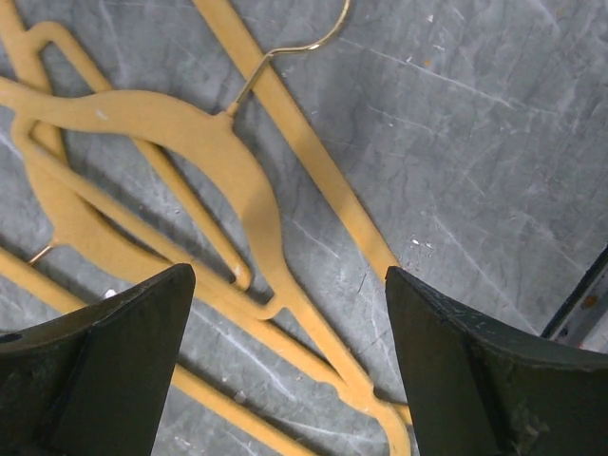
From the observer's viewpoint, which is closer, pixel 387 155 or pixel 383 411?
pixel 387 155

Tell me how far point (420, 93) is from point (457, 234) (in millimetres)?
71

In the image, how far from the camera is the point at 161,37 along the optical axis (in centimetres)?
16.4

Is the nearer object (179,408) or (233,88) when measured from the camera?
(233,88)

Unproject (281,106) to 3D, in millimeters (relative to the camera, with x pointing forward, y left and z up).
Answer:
(169, 10, 56)

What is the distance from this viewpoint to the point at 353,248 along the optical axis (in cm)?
19.0

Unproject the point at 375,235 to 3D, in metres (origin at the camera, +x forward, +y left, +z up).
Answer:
(0.186, -0.036, -0.002)

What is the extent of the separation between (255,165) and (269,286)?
0.064m

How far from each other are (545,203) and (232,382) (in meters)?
0.193

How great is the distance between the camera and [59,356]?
0.072 m

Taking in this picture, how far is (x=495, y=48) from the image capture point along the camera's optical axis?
0.160m

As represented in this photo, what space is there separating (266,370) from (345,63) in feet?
0.551

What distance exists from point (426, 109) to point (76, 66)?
6.32 inches

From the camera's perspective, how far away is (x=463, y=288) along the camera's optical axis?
0.194 meters

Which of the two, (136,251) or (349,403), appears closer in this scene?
(136,251)

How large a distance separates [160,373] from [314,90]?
0.131 m

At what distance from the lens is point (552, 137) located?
0.170 metres

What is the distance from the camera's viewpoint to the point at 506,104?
167 millimetres

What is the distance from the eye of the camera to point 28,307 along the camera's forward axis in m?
0.209

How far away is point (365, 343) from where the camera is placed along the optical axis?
20.6 centimetres

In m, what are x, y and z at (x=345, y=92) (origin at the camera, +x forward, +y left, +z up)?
(0.168, -0.019, 0.062)
